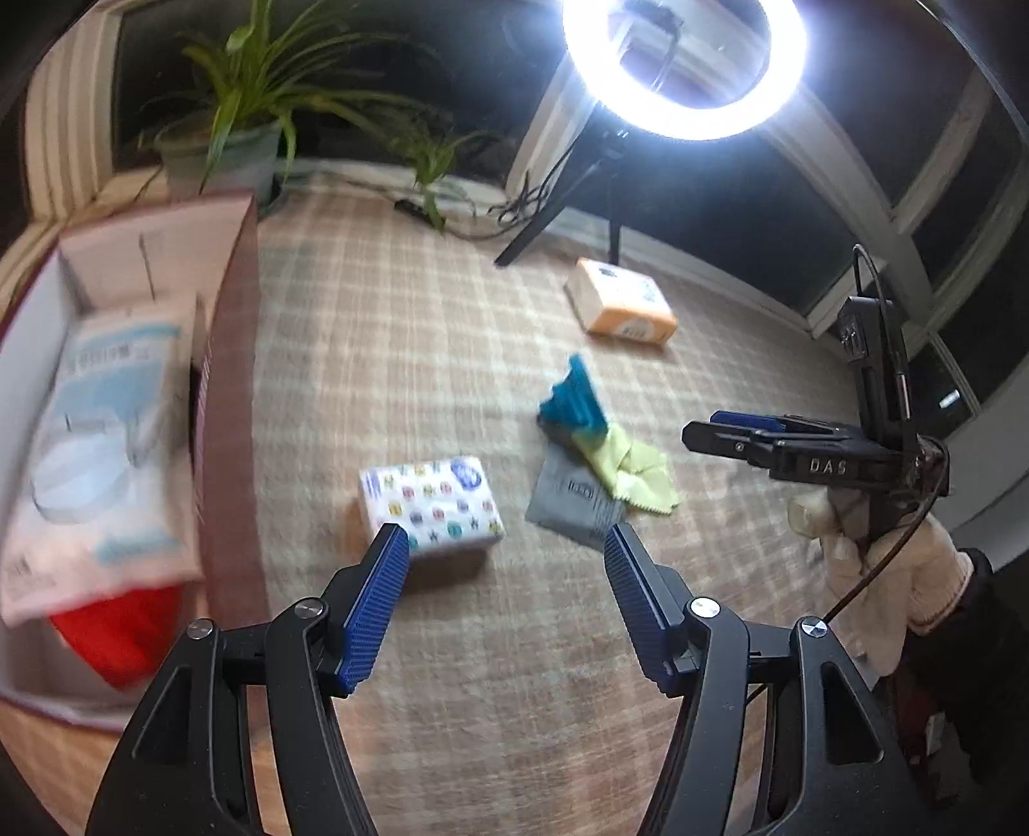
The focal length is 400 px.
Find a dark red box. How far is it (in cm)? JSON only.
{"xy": [232, 411], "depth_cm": 16.8}
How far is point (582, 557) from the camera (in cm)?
26.2
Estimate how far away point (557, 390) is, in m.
0.30
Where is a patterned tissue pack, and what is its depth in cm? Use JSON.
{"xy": [431, 504], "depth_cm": 21.3}
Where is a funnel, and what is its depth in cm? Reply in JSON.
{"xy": [575, 401], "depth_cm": 29.0}
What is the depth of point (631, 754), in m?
0.18
